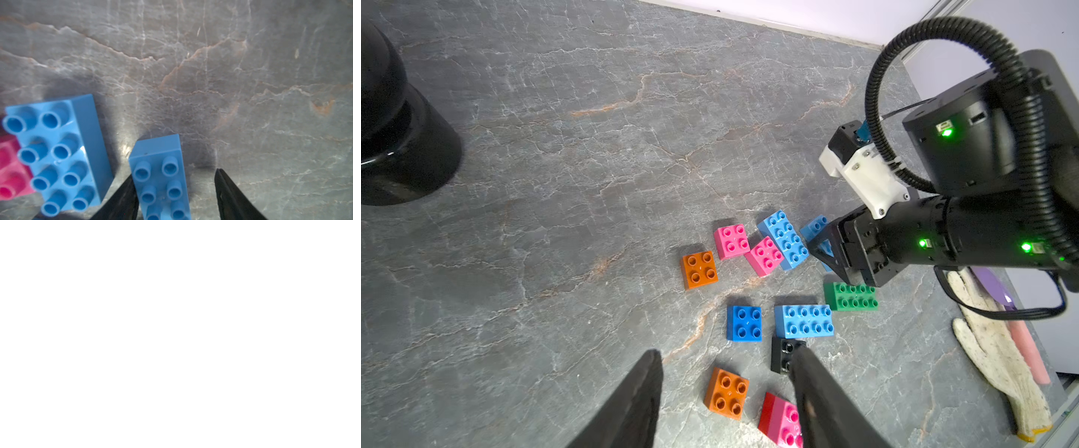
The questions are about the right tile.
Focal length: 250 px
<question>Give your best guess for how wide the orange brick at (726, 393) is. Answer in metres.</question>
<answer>0.037 m</answer>
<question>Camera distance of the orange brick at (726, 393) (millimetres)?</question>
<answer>232 mm</answer>
